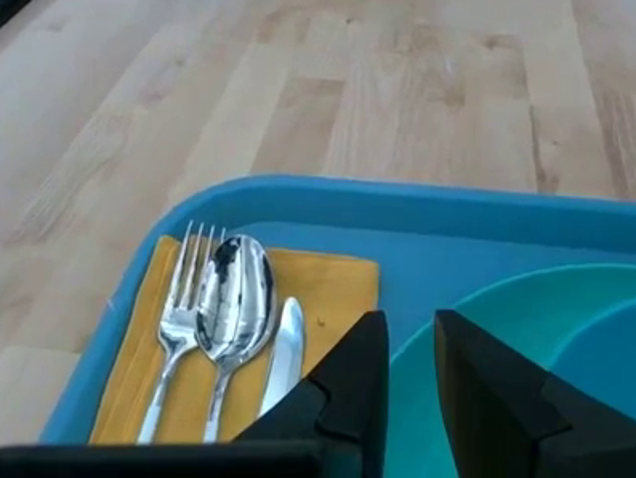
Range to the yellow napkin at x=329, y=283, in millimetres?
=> 272
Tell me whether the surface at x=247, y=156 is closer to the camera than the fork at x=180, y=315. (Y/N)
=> N
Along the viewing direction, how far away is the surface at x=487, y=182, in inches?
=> 12.8
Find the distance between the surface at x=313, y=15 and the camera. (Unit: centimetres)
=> 48.2
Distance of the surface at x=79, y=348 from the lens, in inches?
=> 11.0
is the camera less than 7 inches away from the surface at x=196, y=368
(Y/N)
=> N
